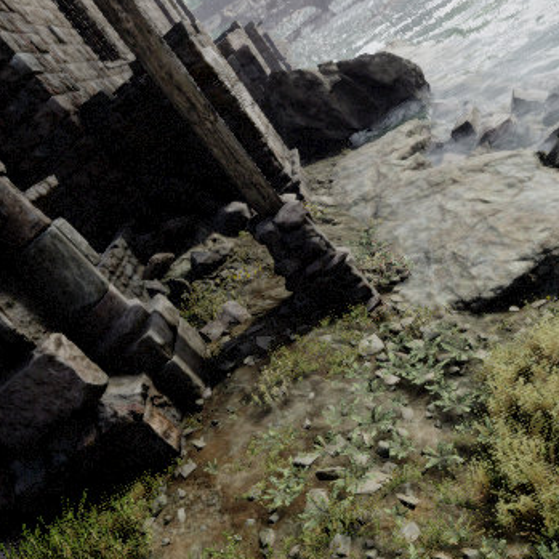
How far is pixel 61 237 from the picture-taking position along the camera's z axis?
465 centimetres

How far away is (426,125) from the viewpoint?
10.5 meters

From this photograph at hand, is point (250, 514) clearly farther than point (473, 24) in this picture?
No

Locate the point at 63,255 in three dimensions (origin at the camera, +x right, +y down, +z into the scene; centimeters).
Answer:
(-190, -21, 456)

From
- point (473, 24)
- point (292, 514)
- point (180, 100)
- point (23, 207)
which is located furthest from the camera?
point (473, 24)

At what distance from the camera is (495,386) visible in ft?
12.7

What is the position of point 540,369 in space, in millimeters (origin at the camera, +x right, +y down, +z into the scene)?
(1904, 656, 3678)

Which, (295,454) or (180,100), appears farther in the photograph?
(180,100)

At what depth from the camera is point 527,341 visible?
13.0ft

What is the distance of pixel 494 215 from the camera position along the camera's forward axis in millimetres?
5707

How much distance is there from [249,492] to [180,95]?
345cm

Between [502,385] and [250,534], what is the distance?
203 centimetres

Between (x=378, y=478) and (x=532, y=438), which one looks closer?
(x=532, y=438)

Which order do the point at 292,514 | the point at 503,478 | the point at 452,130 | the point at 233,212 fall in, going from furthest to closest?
the point at 452,130 > the point at 233,212 > the point at 292,514 > the point at 503,478

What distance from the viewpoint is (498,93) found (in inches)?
437

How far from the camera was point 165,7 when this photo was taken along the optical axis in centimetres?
2496

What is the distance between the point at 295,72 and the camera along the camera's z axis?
12439mm

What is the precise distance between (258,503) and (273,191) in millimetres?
2932

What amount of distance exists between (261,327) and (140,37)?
3005 mm

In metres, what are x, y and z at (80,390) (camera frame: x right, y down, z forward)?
(-1.59, 0.89, 4.12)

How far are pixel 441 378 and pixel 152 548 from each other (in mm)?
2537

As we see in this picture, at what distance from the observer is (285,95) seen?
1268cm

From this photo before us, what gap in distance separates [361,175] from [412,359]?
19.8 feet
